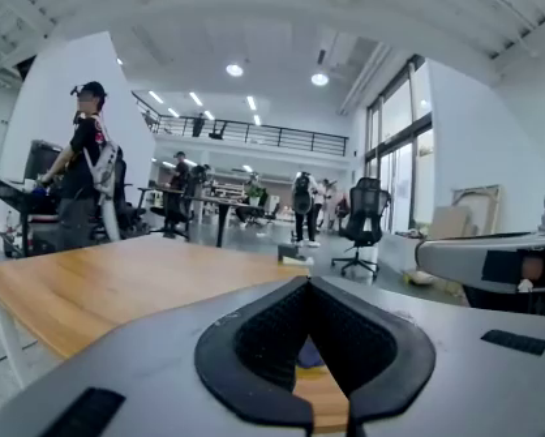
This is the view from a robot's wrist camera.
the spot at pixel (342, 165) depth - 593.9 centimetres
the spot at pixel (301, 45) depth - 378.1 centimetres
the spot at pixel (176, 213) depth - 276.8 centimetres
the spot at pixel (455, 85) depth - 168.2 centimetres
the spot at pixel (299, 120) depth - 596.4 centimetres
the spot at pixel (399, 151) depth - 374.2 centimetres
